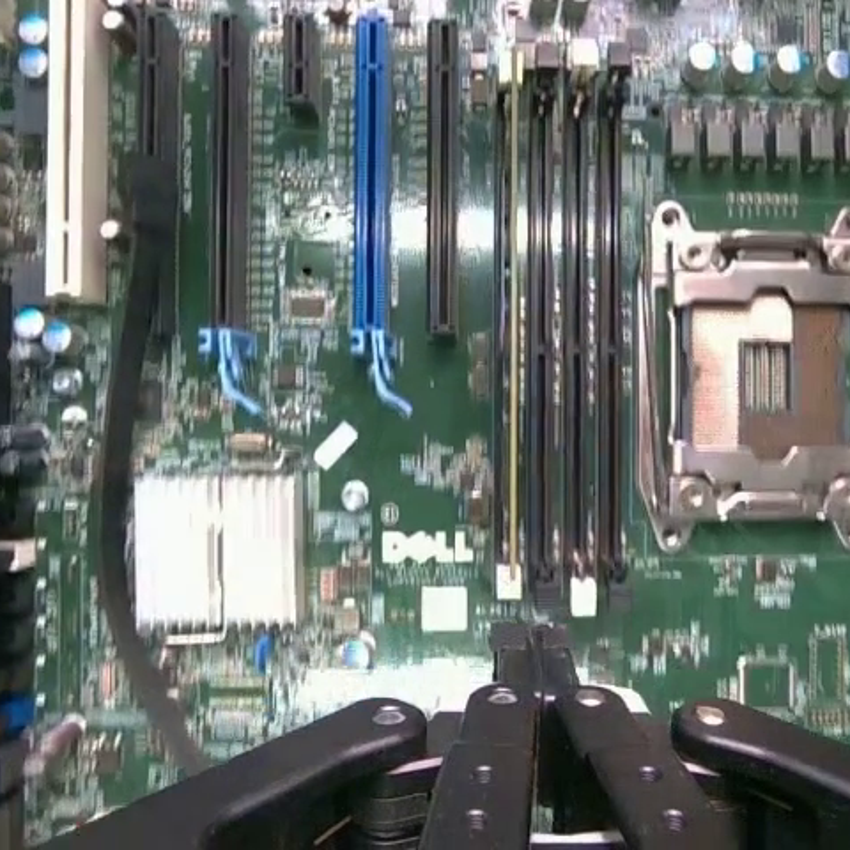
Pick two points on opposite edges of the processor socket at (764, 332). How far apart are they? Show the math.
Physical size ~ 8.5 cm
Opposite edges: (763, 231), (766, 520)
Size in pixels = sqrt((766 - 763)**2 + (520 - 231)**2) = 289 px
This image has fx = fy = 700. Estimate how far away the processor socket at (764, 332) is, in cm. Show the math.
Depth = focal length * physical size / size in pixels = 700 * 8.5 / 289 = 20.6 cm
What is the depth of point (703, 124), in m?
0.207
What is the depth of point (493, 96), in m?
0.206
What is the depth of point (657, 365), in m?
0.206
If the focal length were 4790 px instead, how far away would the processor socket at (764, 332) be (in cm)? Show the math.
Depth = focal length * physical size / size in pixels = 4790 * 8.5 / 289 = 140.9 cm
